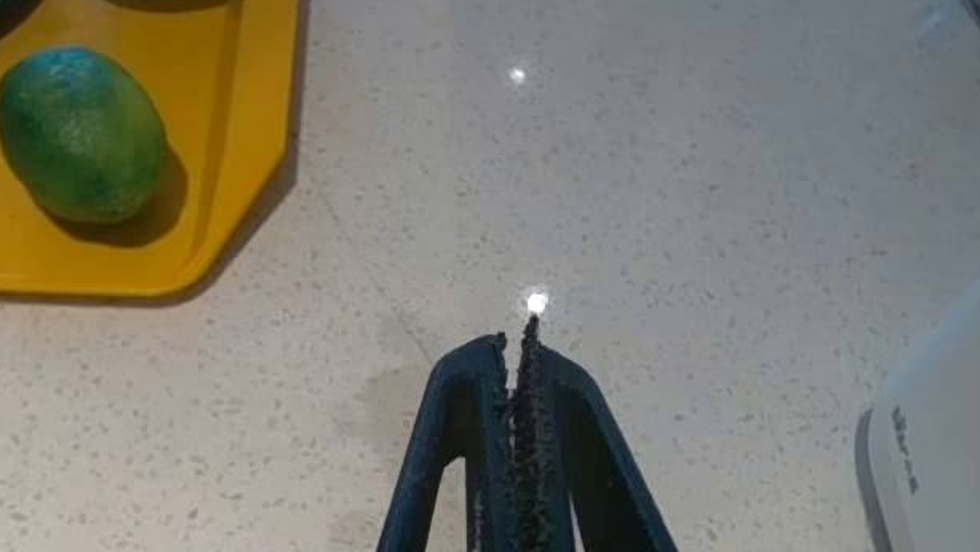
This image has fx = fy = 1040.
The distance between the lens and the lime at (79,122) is 392 millimeters.
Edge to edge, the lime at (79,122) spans 58 millimeters.
